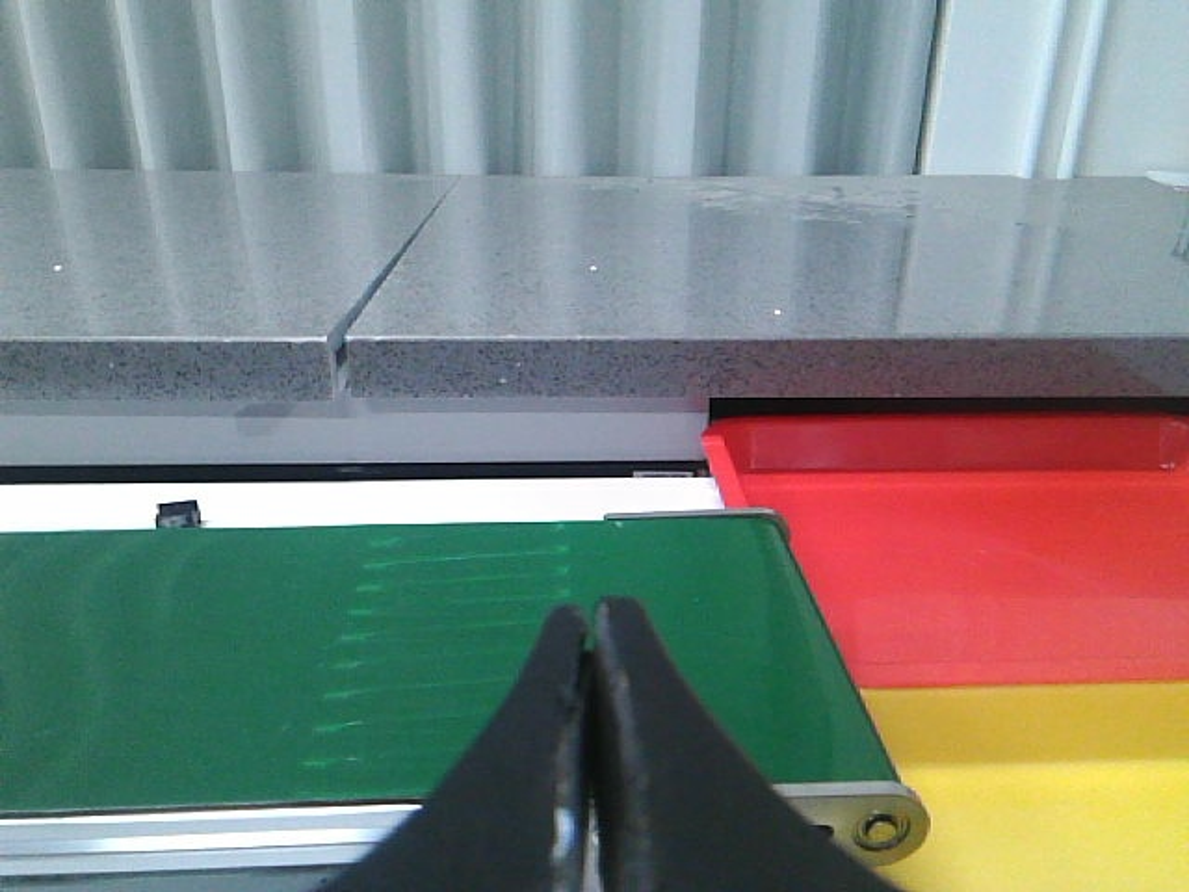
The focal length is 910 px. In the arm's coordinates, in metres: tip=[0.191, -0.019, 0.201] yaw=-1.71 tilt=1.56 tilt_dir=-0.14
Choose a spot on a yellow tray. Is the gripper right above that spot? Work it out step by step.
Yellow tray: pixel (1054, 785)
Going straight down, the gripper lands: below the image
Offset right in the image: about 0.167 m
Offset up in the image: about 0.175 m
Image right, in the arm's axes = (cos(yaw), sin(yaw)) = (cos(-1.71), sin(-1.71)) = (-0.139, -0.990)
Image up, in the arm's axes = (-sin(yaw), cos(yaw)) = (0.990, -0.139)
Move = offset right * image right + offset up * image up = 0.167 * (-0.139, -0.990) + 0.175 * (0.990, -0.139) = (0.150, -0.190) m
New position = tip + move = (0.191, -0.019) + (0.150, -0.190) = (0.341, -0.209) m
Length of the move = sqrt(0.150^2 + (-0.190)^2) = 0.242 m
Lined up (within 0.02 m)? 0.242 >= 0.02, so no
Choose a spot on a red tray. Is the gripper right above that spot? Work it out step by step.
Red tray: pixel (976, 549)
Going straight down, the gripper lands: below the image
Offset right in the image: about 0.200 m
Offset up in the image: about 0.338 m
Image right, in the arm's axes = (cos(yaw), sin(yaw)) = (cos(-1.71), sin(-1.71)) = (-0.139, -0.990)
Image up, in the arm's axes = (-sin(yaw), cos(yaw)) = (0.990, -0.139)
Move = offset right * image right + offset up * image up = 0.200 * (-0.139, -0.990) + 0.338 * (0.990, -0.139) = (0.307, -0.245) m
New position = tip + move = (0.191, -0.019) + (0.307, -0.245) = (0.498, -0.264) m
Length of the move = sqrt(0.307^2 + (-0.245)^2) = 0.393 m
Lined up (within 0.02 m)? 0.393 >= 0.02, so no
